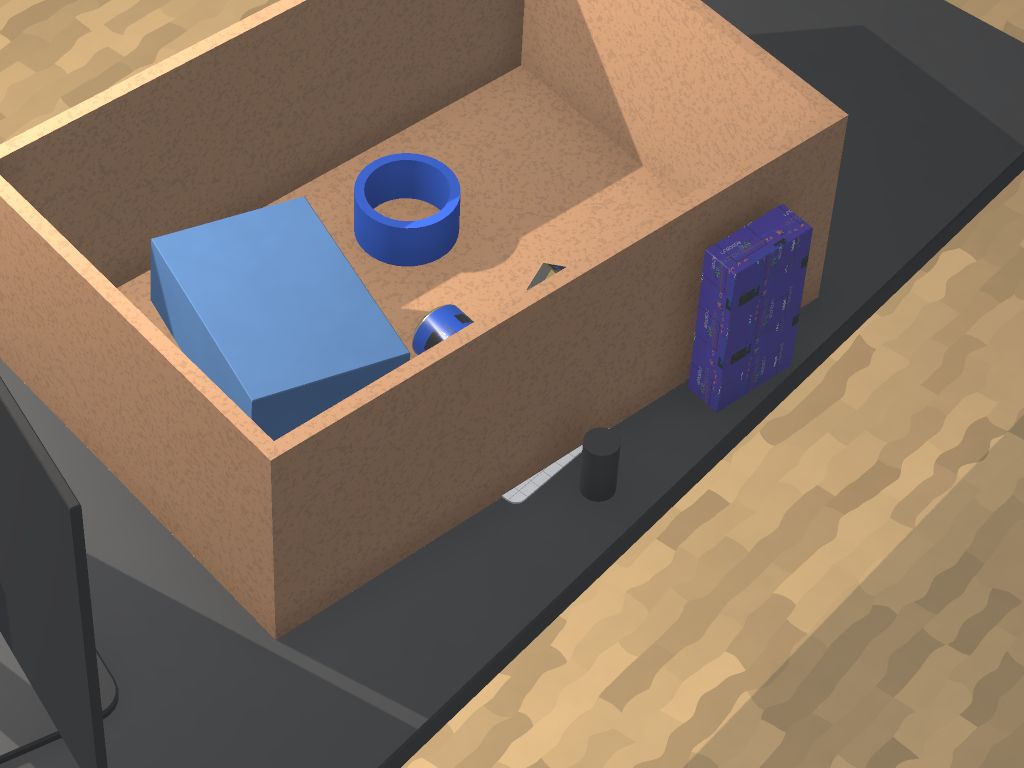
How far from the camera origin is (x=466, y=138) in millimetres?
2840

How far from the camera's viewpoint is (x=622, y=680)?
11.561ft

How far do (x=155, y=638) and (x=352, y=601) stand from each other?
0.524 ft

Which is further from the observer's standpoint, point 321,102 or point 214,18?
point 214,18

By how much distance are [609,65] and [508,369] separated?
0.450 metres

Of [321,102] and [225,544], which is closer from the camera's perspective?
[225,544]

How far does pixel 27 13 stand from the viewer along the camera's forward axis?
4.230 metres

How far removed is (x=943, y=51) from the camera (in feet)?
9.675

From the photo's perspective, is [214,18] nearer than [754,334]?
No

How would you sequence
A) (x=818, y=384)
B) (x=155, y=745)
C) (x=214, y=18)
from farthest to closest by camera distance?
(x=214, y=18), (x=818, y=384), (x=155, y=745)

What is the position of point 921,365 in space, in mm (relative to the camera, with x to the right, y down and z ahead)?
(510, -23, 3864)

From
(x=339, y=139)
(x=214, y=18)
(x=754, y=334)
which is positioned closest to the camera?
(x=754, y=334)

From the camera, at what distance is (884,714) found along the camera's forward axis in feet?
11.505

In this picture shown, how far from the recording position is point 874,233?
278.4cm

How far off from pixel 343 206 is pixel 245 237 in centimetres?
21.8

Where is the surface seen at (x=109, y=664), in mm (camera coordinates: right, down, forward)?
(-316, 220, 2434)

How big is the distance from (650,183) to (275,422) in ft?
1.661

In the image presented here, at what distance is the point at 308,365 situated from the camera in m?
2.476

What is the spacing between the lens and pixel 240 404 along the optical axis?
2472 millimetres

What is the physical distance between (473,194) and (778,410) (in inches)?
43.08

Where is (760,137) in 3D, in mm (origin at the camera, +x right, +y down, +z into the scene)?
(213, -211, 2656)

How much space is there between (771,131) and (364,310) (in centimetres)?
39.1

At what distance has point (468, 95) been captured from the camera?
2.878m
